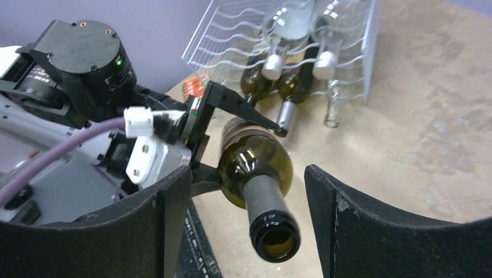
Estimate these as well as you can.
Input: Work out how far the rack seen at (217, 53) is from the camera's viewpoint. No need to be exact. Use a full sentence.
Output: The rack seen at (217, 53) has a depth from the camera of 23 inches.
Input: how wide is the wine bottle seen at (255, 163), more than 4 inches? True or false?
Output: false
